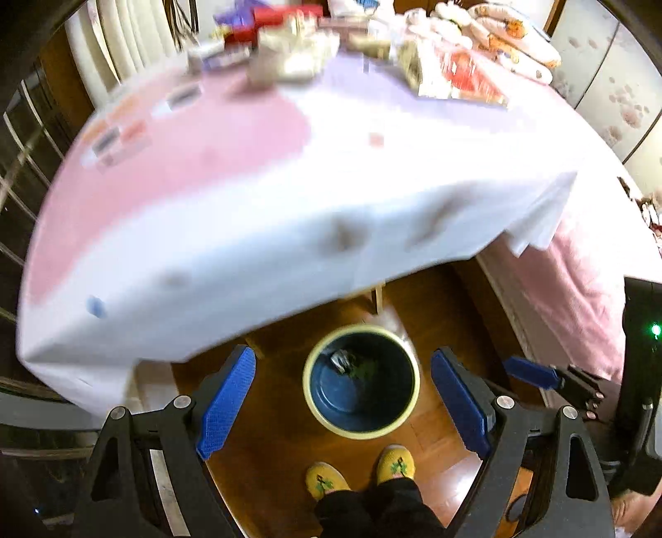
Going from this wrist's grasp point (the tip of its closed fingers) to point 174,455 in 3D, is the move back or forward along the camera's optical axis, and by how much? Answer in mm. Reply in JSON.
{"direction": "back", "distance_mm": 86}

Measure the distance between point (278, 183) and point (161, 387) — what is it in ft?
2.199

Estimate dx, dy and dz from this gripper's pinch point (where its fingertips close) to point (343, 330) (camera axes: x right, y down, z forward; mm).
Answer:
(5, 66, 400)

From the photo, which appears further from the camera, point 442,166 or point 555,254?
point 555,254

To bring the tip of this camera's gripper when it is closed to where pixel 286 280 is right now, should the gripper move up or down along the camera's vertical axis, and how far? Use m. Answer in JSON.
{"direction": "up", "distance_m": 0.036}

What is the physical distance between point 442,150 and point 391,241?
0.280ft

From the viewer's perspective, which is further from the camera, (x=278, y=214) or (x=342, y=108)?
(x=342, y=108)

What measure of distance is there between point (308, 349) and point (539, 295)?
62.6 centimetres

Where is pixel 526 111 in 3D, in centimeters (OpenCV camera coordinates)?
(27.4, -25.2, 23.7)

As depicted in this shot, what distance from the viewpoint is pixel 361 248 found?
164 millimetres

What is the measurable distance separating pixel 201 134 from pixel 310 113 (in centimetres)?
9.3

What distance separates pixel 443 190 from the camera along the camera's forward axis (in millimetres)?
152

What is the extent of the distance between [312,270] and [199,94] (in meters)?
0.246

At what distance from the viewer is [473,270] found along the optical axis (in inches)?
24.56

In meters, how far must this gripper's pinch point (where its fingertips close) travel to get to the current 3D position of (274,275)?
0.058

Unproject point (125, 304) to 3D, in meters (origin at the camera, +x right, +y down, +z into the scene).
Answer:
(-0.125, 0.013, 0.108)

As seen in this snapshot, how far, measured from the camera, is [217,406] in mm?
70

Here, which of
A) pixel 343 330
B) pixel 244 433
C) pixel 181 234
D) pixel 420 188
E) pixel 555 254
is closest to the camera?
pixel 181 234

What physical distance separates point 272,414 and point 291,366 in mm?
162

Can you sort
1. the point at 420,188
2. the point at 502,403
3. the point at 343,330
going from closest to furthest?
the point at 502,403
the point at 420,188
the point at 343,330

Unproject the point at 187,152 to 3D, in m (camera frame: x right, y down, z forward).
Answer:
(-0.118, -0.099, 0.152)

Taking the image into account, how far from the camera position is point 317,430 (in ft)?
2.138

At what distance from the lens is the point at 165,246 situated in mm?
121

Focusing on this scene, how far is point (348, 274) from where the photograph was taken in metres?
0.195

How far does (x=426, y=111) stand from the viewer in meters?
0.189

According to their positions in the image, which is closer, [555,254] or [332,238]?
[332,238]

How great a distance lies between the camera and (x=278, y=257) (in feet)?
0.442
